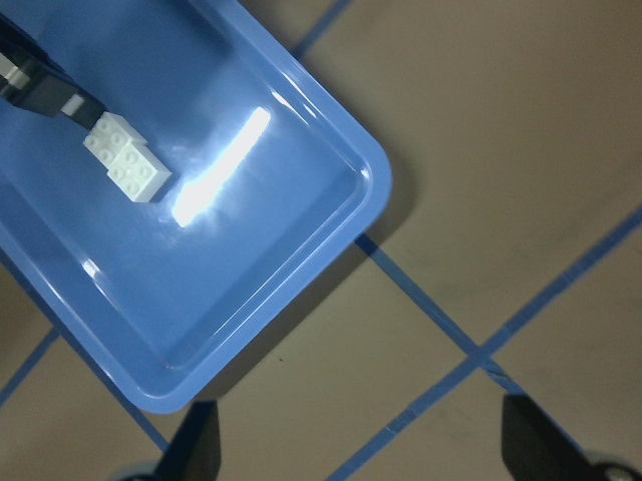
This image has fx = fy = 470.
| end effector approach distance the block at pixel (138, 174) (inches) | 7.9 |
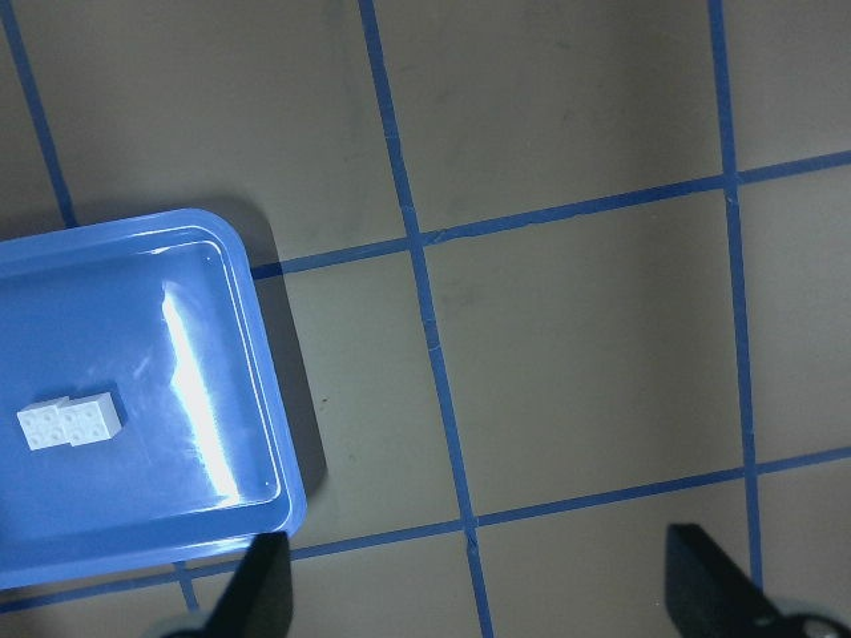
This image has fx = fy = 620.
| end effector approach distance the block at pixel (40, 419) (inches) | 11.9 |
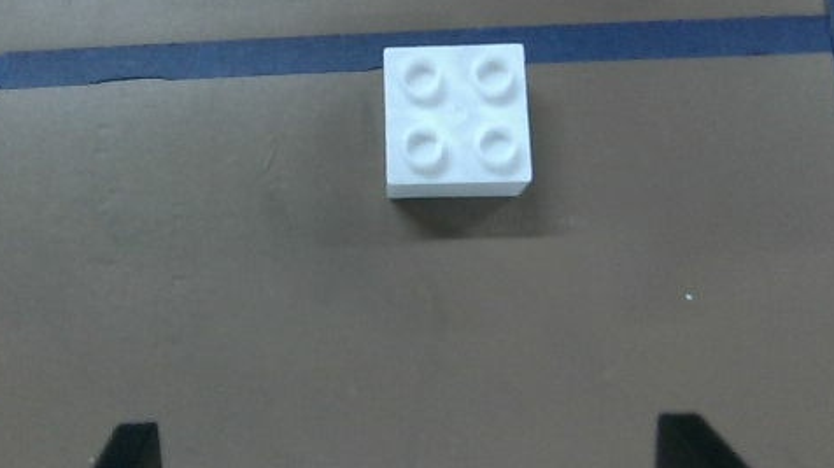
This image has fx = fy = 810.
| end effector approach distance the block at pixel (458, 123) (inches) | 1.1 |
